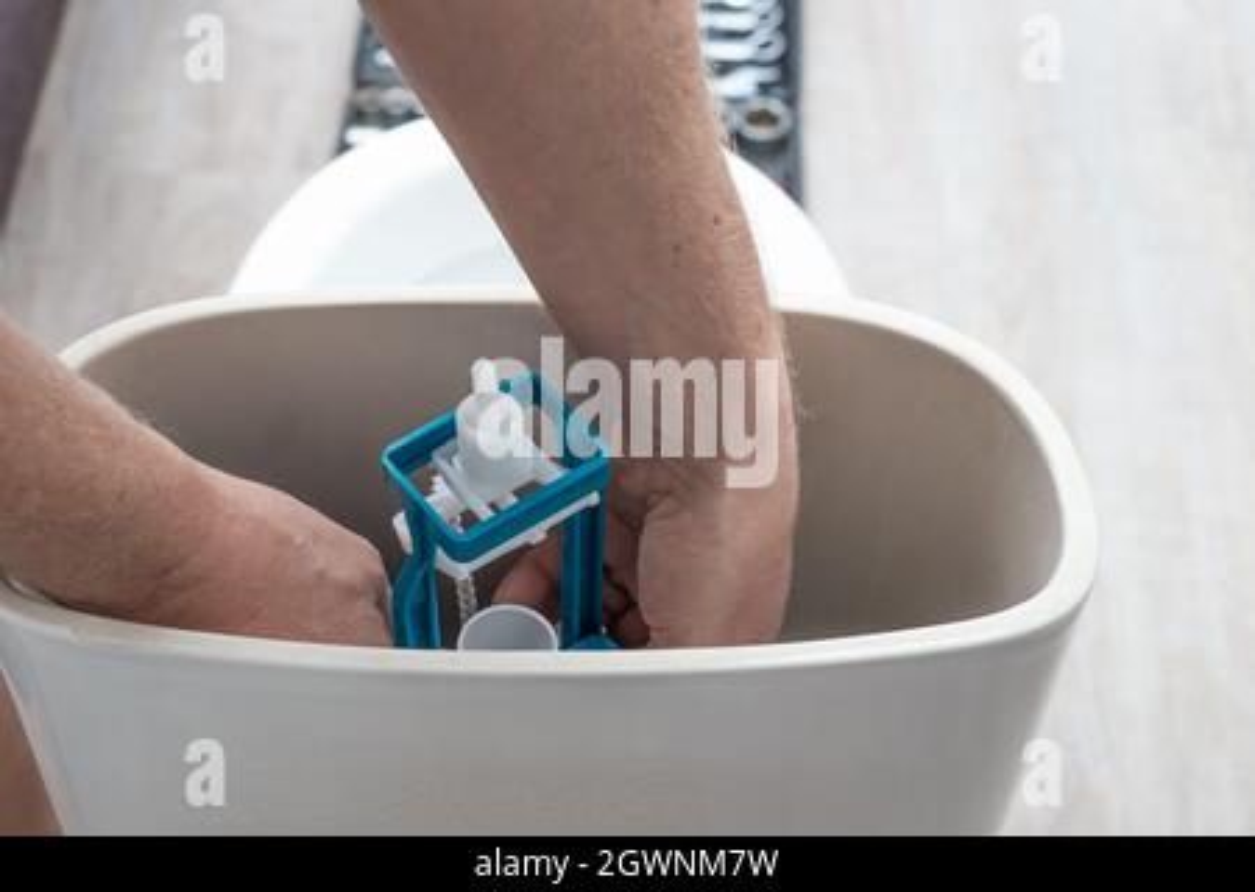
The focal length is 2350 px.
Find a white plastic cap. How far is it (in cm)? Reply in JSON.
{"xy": [492, 436], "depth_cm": 89.5}
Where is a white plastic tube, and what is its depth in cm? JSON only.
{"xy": [508, 631], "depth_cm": 98.2}
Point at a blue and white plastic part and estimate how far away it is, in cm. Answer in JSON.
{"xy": [497, 508], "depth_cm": 90.6}
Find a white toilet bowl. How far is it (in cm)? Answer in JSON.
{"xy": [455, 232], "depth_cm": 122.0}
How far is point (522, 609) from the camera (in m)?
0.98
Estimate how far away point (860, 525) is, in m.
1.04
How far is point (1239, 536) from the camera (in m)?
1.48
